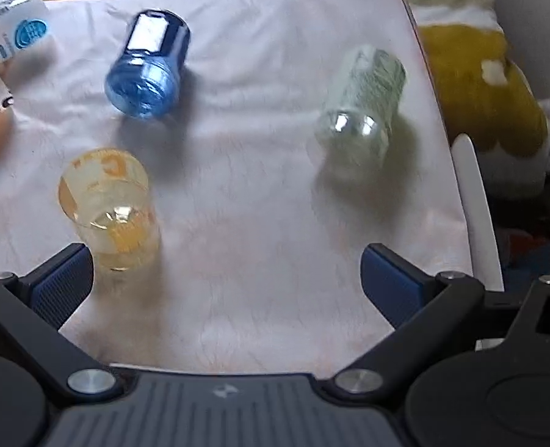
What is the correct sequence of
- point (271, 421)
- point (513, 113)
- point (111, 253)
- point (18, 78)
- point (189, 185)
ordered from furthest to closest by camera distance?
point (513, 113) → point (18, 78) → point (189, 185) → point (111, 253) → point (271, 421)

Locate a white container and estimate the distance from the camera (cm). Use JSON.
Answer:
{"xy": [16, 32], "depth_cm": 37.5}

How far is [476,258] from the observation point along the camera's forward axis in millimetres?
333

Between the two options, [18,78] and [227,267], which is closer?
[227,267]

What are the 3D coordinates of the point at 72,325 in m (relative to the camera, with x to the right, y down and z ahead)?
(-0.143, 0.079, 0.302)

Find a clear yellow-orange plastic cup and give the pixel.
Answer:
[109, 206]

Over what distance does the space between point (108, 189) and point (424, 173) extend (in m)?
0.26

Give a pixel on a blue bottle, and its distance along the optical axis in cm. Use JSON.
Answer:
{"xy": [146, 71], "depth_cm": 34.2}

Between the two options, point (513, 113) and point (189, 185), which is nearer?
point (189, 185)

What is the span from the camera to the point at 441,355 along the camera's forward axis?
2.87 inches

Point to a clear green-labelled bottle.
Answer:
(363, 105)

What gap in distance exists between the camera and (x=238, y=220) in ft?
1.15

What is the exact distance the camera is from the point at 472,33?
62.9 cm

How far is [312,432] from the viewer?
0.176 feet

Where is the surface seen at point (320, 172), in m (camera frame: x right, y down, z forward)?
(0.038, -0.042, 0.375)

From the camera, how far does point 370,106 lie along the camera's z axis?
337 mm

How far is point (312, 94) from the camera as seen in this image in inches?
16.27

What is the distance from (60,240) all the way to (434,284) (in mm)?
304

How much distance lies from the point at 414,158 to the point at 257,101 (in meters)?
0.15

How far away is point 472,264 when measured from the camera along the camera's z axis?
0.33 metres

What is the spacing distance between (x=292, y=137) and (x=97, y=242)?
0.19 metres
